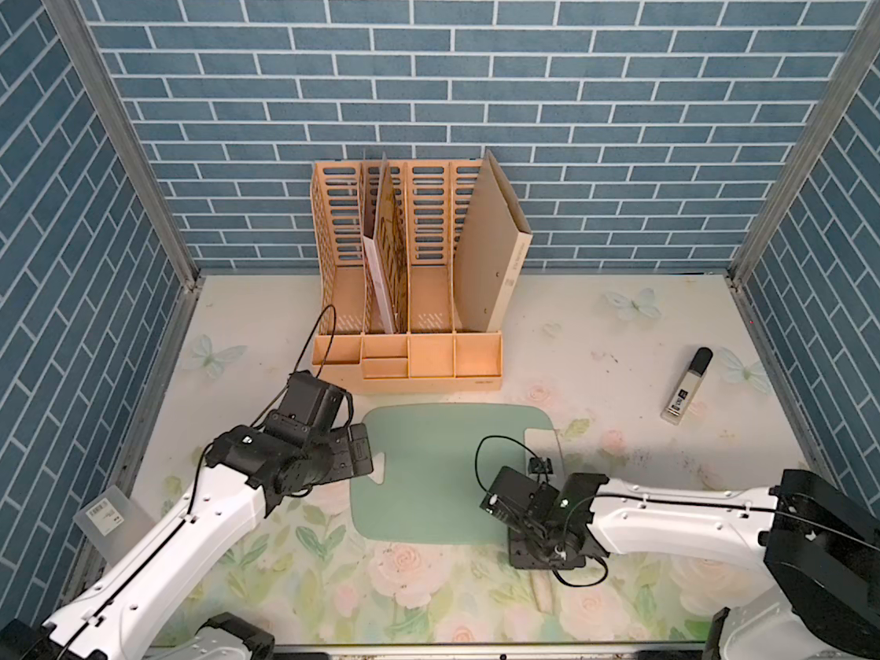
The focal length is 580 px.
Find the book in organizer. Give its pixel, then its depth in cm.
(384, 252), 91.1 cm
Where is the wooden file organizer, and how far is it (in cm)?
(385, 263), 92.4 cm
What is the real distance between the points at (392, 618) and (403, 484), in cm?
19.7
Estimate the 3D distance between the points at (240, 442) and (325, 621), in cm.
38.1
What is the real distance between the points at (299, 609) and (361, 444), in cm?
27.0
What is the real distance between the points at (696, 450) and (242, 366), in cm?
82.4
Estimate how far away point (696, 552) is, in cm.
53.2
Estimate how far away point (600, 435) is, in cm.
99.3
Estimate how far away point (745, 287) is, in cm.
127.9
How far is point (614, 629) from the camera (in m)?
0.802
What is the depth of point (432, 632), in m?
0.797
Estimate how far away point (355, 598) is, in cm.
82.2
